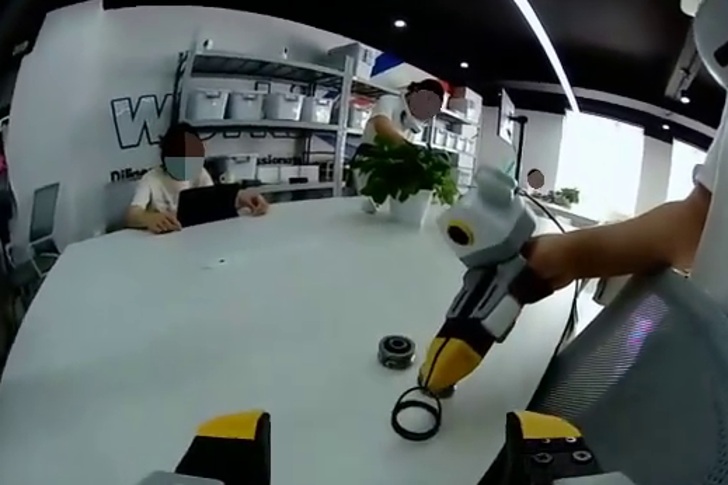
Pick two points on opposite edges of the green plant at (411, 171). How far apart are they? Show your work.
Physical span ≈ 31.4 cm
Endpoints: (356, 171), (450, 171)
Apparent span = 450 - 356 = 94 px
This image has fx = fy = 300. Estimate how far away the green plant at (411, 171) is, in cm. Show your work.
Depth = focal length × physical span / apparent span = 300 × 31.4 / 94 = 100.2 cm
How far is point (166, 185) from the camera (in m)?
0.936
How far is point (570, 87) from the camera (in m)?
3.219
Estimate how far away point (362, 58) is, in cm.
240.5
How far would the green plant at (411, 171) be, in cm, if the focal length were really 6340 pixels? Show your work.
Depth = focal length × physical span / apparent span = 6340 × 31.4 / 94 = 2117.8 cm
